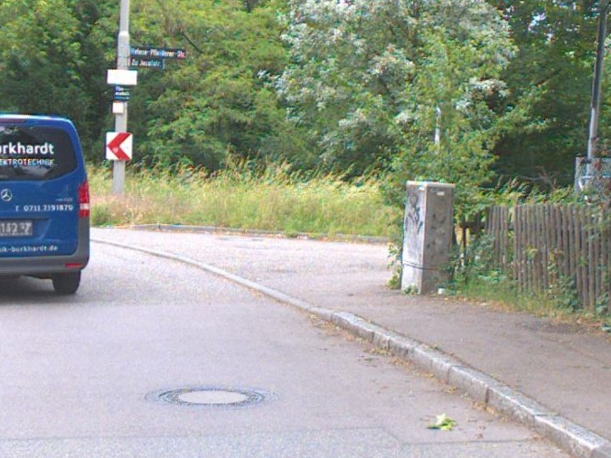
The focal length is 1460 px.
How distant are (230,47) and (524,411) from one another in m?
34.2

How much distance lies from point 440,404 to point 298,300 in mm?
6024

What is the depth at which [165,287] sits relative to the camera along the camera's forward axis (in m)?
16.1

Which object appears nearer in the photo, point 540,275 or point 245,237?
point 540,275

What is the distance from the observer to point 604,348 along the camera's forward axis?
10441 millimetres

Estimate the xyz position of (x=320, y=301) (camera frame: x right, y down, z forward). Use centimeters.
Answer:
(14, 67, 1422)

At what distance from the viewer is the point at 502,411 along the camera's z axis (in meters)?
8.54

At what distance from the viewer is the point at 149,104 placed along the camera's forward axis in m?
35.8

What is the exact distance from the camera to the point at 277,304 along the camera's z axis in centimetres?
1443

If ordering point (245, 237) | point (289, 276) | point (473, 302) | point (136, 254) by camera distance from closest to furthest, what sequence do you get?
1. point (473, 302)
2. point (289, 276)
3. point (136, 254)
4. point (245, 237)

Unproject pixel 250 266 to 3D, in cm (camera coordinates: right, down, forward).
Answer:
(-69, 45, 1846)

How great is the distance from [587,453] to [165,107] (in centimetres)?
3200

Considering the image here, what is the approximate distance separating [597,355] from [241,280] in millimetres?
7484

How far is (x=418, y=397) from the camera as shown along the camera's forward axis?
9.02 metres

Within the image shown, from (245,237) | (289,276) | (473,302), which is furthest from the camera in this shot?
(245,237)

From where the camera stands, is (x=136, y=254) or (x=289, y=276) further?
(x=136, y=254)

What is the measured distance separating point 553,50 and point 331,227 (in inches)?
441

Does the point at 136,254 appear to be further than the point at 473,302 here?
Yes

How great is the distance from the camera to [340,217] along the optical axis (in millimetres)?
26160

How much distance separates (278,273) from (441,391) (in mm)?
8374

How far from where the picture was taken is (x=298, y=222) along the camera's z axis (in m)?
26.0

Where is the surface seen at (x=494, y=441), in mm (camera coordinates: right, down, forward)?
(988, 1056, 7726)

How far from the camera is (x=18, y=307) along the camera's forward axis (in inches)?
555
